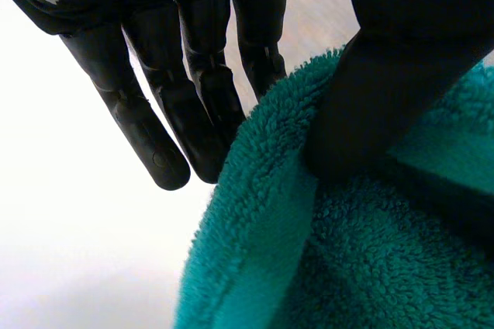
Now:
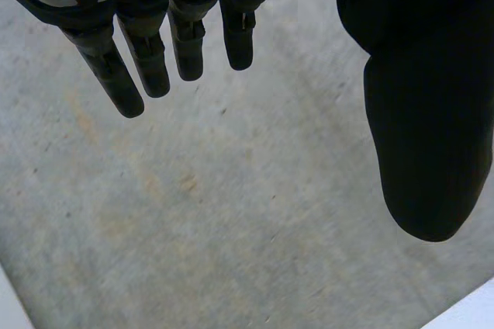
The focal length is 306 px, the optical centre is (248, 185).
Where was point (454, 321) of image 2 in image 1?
out of view
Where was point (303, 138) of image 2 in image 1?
out of view
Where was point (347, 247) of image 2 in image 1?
out of view
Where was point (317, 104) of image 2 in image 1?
out of view
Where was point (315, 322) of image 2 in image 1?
out of view
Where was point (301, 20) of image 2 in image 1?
out of view
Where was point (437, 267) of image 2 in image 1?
out of view
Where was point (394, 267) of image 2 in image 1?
out of view
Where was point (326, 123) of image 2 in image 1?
out of view
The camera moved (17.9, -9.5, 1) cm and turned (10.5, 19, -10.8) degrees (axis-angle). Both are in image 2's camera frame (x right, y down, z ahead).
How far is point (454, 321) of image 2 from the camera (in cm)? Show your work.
Match in image 1: out of view, so can't triangulate
Depth ≈ 47.8 cm
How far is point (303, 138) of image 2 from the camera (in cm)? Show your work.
Match in image 1: out of view, so can't triangulate
Depth ≈ 53.1 cm
